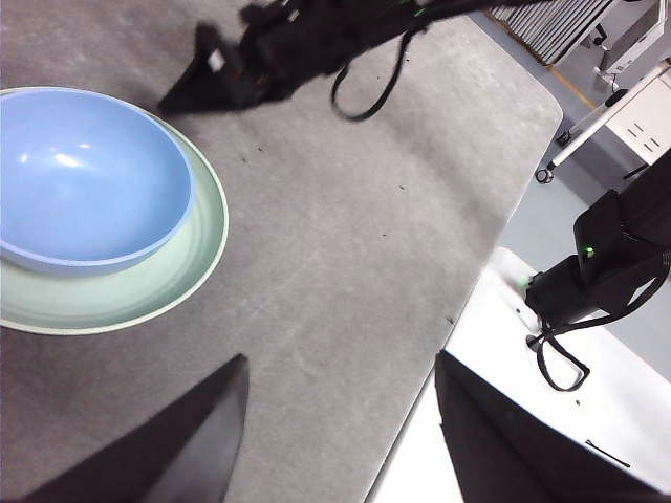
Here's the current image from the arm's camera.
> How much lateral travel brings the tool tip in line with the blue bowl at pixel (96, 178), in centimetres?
For the blue bowl at pixel (96, 178): 18.3 cm left.
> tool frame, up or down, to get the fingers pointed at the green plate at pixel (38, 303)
In the gripper frame, the vertical direction toward the green plate at pixel (38, 303) is down.
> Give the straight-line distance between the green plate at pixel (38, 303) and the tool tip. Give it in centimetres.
It's 24.6 cm.
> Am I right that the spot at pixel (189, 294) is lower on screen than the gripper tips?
No.
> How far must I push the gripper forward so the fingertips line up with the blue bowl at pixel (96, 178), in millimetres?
Close to 245 mm.
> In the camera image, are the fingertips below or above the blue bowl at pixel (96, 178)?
The fingertips appear below the blue bowl at pixel (96, 178) in the camera image.
